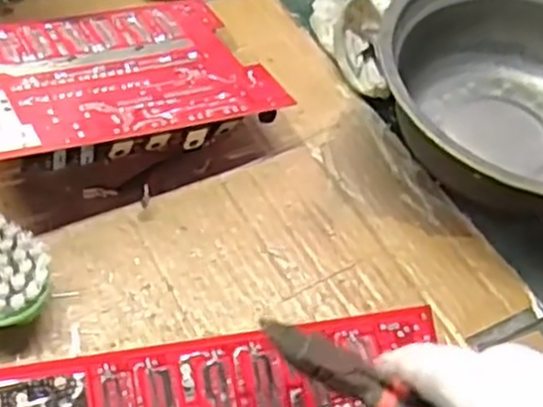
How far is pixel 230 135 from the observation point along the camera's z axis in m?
0.480

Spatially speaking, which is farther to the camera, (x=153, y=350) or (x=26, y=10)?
(x=26, y=10)

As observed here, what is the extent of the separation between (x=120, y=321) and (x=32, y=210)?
8.9 centimetres

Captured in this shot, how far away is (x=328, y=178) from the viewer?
48.0 centimetres

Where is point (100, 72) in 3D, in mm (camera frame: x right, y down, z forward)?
(-102, -78, 442)

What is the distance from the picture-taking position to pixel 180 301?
1.344 ft

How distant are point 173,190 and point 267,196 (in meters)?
0.058

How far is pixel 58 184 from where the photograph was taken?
1.430ft

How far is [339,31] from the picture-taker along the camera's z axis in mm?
527

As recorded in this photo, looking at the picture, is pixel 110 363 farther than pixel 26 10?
No

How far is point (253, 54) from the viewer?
530mm

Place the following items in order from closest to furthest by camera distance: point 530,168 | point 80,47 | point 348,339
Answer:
point 348,339, point 80,47, point 530,168

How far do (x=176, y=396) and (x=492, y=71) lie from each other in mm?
363

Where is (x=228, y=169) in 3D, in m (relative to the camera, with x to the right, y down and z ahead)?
(-0.028, -0.021, 0.478)

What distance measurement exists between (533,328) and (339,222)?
0.120 m

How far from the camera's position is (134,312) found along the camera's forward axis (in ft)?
1.315

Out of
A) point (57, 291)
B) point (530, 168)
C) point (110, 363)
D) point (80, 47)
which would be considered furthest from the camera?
point (530, 168)

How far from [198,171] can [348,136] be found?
0.102m

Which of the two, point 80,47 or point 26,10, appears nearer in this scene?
point 80,47

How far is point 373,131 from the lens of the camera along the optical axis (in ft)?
1.659

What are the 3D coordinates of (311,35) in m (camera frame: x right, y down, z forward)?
(0.025, -0.118, 0.550)

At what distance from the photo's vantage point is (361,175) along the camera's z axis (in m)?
0.485

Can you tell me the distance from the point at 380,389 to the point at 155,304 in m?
0.159
